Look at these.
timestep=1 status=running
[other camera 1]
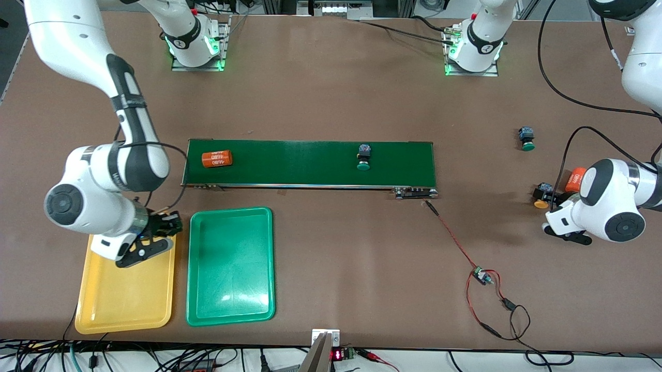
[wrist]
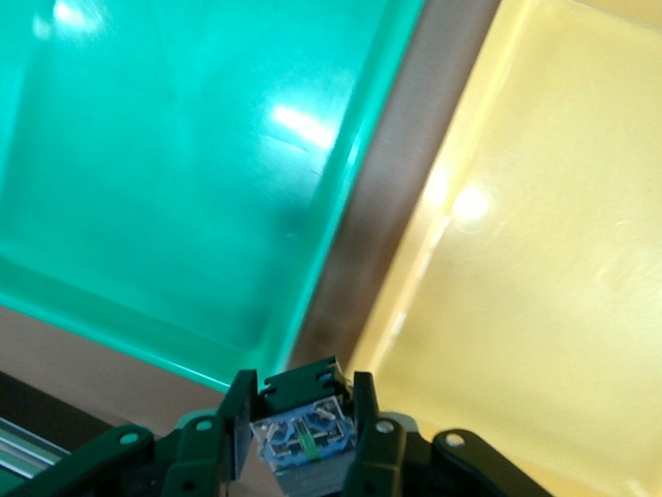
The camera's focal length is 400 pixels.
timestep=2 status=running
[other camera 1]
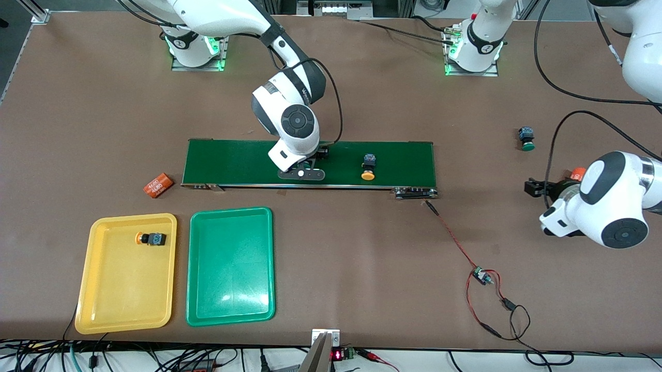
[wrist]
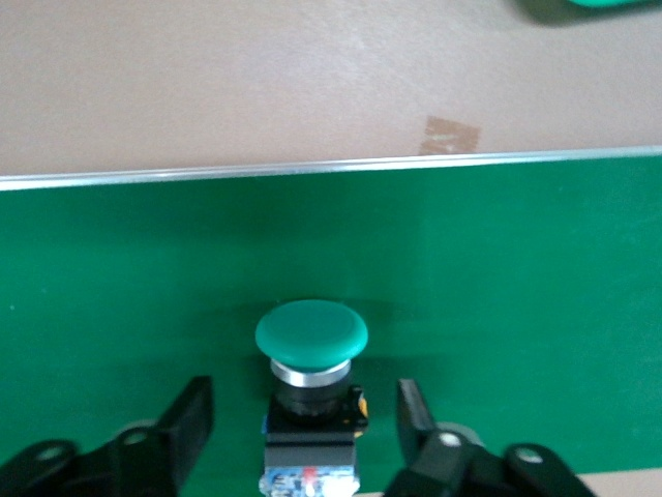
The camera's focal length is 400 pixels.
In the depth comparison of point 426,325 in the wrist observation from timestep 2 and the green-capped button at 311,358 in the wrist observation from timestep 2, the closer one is the green-capped button at 311,358 in the wrist observation from timestep 2.
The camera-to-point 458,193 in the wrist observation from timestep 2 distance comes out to 145 millimetres.
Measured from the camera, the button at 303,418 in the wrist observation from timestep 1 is 139 millimetres away.
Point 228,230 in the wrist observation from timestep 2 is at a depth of 143 millimetres.
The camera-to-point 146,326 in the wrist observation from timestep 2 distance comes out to 153 millimetres.
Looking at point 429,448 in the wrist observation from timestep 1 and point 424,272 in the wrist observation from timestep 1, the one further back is point 424,272 in the wrist observation from timestep 1.
